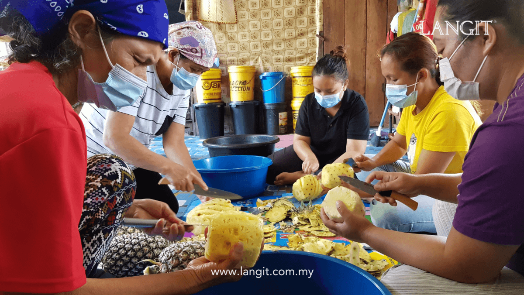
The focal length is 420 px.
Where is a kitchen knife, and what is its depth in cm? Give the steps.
Location: (208, 192)
Edges: (159, 181), (242, 198)
Size in the image = sqrt((242 - 159)^2 + (198 - 181)^2) = 85 px
Physical size: about 28.7 cm
Depth = focal length * physical size / size in the image = 420 * 28.7 / 85 = 141.8 cm
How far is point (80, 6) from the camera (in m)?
0.859
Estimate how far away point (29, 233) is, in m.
0.715
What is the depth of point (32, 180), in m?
0.716
